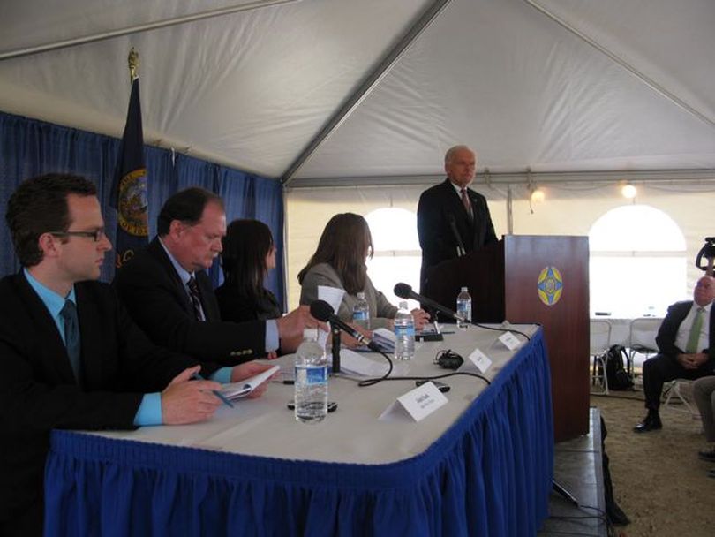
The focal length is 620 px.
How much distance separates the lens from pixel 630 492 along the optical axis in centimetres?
332

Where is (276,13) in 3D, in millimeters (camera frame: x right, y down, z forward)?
(-539, -1701, 4148)

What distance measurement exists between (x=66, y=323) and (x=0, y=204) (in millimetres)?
2888

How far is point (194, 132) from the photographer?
16.9 ft

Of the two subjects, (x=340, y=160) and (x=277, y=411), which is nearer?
(x=277, y=411)

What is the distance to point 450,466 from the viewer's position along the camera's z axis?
106cm

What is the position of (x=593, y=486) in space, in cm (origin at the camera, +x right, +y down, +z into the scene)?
(103, 95, 272)

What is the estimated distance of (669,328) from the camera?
4.85m

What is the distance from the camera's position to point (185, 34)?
3.96 meters

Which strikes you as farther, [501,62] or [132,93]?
[501,62]

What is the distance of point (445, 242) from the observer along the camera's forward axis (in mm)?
3500

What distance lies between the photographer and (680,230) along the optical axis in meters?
6.64

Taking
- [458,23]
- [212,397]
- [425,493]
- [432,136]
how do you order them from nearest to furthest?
[425,493] → [212,397] → [458,23] → [432,136]

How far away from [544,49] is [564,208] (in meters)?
2.34

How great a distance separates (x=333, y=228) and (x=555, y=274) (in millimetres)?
1217

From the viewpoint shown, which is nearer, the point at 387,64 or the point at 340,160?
the point at 387,64

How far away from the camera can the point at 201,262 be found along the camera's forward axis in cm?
206

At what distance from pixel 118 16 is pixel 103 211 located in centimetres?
163

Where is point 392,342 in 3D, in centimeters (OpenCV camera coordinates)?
(12, 24, 206)

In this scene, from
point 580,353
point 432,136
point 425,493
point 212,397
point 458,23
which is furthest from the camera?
point 432,136

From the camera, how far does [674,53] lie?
181 inches

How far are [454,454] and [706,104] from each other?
525 cm

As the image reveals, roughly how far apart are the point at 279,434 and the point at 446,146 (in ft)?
18.1
